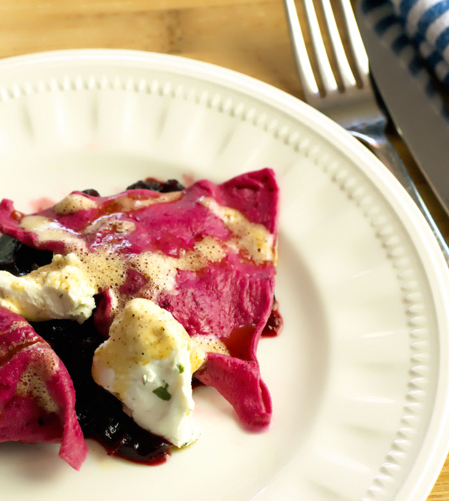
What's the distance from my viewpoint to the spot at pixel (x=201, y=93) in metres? The estimated depth of the spot at pixel (x=201, y=93) from the camera is 0.421 m.
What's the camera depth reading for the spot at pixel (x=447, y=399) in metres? The estimated depth of the spot at pixel (x=447, y=399) from the camera is 0.322 m.
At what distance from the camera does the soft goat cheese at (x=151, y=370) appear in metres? The camera sees the soft goat cheese at (x=151, y=370) at a depth of 0.307 m.
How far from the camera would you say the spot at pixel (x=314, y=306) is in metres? The spot at pixel (x=314, y=306) lies at roughly 0.367 m from the camera.
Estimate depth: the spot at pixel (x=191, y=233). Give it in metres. The camera is separated from the spot at pixel (x=191, y=233) by 0.359 m.
